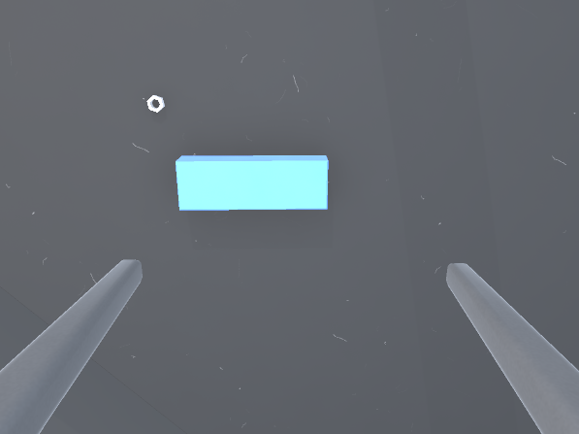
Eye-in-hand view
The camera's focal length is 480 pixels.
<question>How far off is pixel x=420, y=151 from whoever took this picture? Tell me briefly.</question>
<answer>Close to 34.5 cm.</answer>
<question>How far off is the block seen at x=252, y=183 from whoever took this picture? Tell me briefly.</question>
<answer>Close to 32.9 cm.</answer>
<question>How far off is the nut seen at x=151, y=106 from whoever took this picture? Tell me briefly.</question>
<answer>Close to 33.0 cm.</answer>
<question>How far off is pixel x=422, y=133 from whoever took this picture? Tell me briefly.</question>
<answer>Close to 34.1 cm.</answer>
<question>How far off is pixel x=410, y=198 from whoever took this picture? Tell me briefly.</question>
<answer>Close to 35.6 cm.</answer>
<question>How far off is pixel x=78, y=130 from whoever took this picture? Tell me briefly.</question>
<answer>Close to 33.9 cm.</answer>
